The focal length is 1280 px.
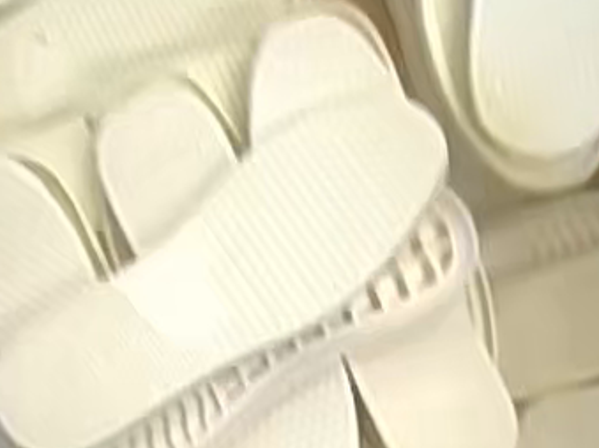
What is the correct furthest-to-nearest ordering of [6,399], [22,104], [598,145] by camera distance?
1. [22,104]
2. [598,145]
3. [6,399]

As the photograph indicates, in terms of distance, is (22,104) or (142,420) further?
(22,104)

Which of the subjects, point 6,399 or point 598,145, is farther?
point 598,145

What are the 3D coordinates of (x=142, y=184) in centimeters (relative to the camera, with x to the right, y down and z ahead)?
(-8.7, -2.2, 70.6)

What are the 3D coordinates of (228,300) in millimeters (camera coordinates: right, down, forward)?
(-38, 41, 683)

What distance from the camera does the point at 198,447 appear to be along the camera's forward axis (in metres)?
0.682

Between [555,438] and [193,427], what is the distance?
0.261m

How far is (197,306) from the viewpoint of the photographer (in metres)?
0.680

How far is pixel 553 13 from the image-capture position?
2.351 feet

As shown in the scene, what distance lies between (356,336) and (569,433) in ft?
0.677

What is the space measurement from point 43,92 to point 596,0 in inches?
13.77

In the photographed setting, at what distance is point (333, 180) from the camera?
700 mm

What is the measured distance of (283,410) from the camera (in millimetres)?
687

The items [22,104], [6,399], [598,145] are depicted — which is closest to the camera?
[6,399]

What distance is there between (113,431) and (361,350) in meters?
0.139

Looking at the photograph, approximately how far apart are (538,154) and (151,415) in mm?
259

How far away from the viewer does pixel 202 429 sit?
0.681m

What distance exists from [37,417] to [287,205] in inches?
6.91

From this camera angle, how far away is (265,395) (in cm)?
68.4

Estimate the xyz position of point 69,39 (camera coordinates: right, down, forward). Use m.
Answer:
(-0.150, -0.121, 0.830)

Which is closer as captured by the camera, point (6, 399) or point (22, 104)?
point (6, 399)

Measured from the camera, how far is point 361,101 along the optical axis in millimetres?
710

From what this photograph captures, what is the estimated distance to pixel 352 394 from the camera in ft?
2.269
